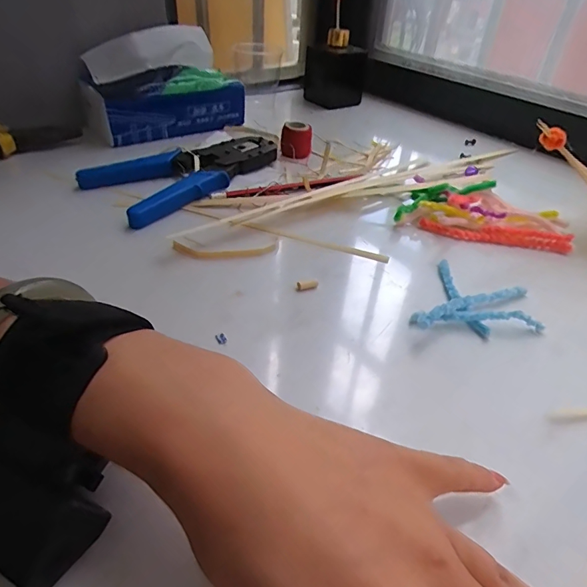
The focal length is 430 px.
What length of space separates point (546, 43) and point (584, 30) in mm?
49

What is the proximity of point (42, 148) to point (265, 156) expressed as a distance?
0.241 m

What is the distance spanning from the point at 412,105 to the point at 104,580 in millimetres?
848

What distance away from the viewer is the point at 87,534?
0.161 m

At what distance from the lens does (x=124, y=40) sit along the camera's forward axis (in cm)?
48.0

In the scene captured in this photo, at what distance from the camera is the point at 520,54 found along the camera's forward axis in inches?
25.82

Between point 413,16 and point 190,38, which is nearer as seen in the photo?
point 190,38

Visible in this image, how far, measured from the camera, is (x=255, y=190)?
40.8 cm

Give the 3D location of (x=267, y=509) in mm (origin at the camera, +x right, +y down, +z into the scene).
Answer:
(-8, 62, 124)

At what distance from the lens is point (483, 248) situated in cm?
37.6

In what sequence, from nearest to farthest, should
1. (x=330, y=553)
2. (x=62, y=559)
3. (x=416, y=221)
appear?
(x=330, y=553) → (x=62, y=559) → (x=416, y=221)

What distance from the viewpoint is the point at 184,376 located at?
142mm

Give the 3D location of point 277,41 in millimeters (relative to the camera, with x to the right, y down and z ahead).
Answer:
(-35, -556, 951)

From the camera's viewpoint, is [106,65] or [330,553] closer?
[330,553]

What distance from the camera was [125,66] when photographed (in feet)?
1.597

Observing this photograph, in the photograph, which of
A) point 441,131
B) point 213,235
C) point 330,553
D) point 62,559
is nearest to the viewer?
point 330,553

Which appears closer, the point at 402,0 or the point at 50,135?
the point at 50,135

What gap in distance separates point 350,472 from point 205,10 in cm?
80.9

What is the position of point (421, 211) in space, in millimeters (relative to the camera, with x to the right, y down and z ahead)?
(115, -74, 386)

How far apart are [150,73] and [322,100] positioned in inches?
10.79

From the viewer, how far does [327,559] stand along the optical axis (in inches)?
4.70

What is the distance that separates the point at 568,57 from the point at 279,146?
1.485 feet

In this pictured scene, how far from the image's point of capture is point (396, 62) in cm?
69.3
